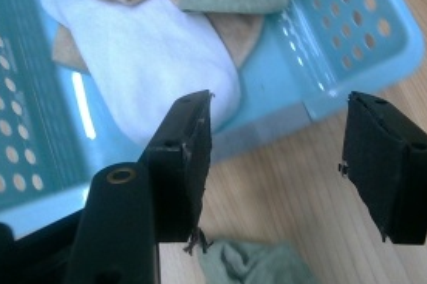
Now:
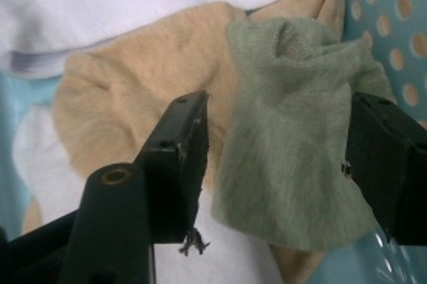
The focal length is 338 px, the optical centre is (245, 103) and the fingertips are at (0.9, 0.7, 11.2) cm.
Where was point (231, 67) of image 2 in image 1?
out of view
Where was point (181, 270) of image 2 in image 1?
[164, 46]
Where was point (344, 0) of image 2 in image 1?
out of view
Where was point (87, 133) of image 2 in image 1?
out of view
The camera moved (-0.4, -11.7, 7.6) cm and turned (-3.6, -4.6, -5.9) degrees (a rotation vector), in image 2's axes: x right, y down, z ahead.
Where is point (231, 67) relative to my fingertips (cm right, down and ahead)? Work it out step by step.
Same point in image 1: out of view, so can't triangulate
Estimated depth ≈ 14.9 cm
Right of the camera = (x - centre x) · depth / focal length = (231 - 245) · 14.9 / 338 = -0.6 cm
Down from the camera = (y - centre y) · depth / focal length = (67 - 103) · 14.9 / 338 = -1.6 cm
From the fingertips = (right, down, depth) - fingertips = (-0.6, -1.6, 14.9) - (0.9, 0.7, 11.2) = (-1.5, -2.3, 3.7) cm
Would the fingertips close on that exact spot? no
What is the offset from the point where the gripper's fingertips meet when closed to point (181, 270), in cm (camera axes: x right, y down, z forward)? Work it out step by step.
Same point in image 1: (164, 46)
Lens distortion: small
Without the rotation = (164, 46) rotated by (3.6, 4.6, 5.9) degrees = (199, 18)
Disparity in y = 18 - 270 = -252 px
Pixels from centre = 18 - 103 = -85 px
Depth = (focal length · move down - pixels from centre · move ahead) / disparity = (338 · (-11.7) - (-85) · 7.6) / (-252) = (-3954.6 - (-646)) / (-252) = -3308.6 / (-252) = 13.1 cm
Right of the camera = (x - centre x) · depth / focal length = (181 - 245) · 13.1 / 338 = -2.5 cm
Down from the camera = (y - centre y) · depth / focal length = (270 - 103) · 13.1 / 338 = 6.5 cm
From the fingertips = (right, down, depth) - fingertips = (-2.5, 6.5, 13.1) - (0.9, 0.7, 11.2) = (-3.4, 5.8, 1.9) cm
Would the fingertips close on that exact spot? no
